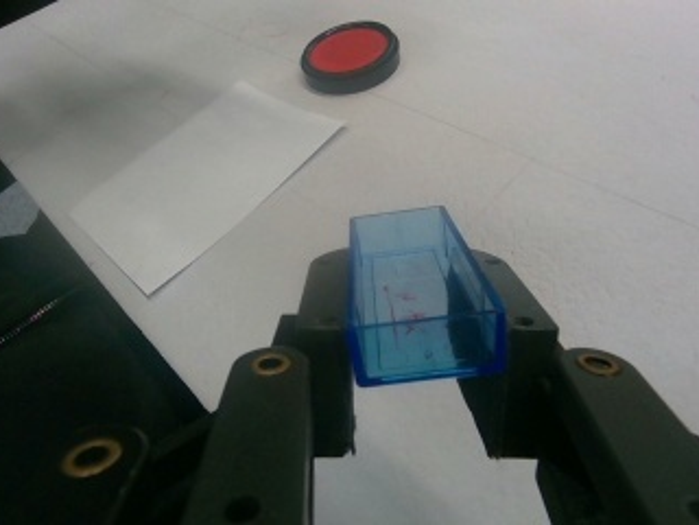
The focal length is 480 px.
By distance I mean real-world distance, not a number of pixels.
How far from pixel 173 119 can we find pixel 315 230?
6.43 inches

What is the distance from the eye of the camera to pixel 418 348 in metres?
0.077

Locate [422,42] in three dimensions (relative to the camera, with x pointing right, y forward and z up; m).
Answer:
(0.052, 0.335, 0.156)

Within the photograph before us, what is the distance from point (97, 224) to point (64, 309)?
56 millimetres

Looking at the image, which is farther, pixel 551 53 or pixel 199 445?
pixel 551 53

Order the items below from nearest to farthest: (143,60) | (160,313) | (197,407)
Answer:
1. (197,407)
2. (160,313)
3. (143,60)

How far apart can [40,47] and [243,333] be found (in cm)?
41.5

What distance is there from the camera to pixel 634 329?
0.606ft

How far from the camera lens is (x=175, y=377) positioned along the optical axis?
0.226m

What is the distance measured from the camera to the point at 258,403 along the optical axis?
2.48 inches

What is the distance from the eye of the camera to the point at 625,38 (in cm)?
29.4

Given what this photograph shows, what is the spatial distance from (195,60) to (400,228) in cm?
33.0

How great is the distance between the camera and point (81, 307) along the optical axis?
0.848 ft

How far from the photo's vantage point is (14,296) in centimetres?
27.6

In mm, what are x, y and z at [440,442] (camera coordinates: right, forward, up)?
(34, 175, -67)

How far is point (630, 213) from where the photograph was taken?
217 millimetres

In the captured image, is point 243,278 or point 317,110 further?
point 317,110

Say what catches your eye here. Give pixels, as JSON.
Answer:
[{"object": "clear blue cap", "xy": [420, 298]}]
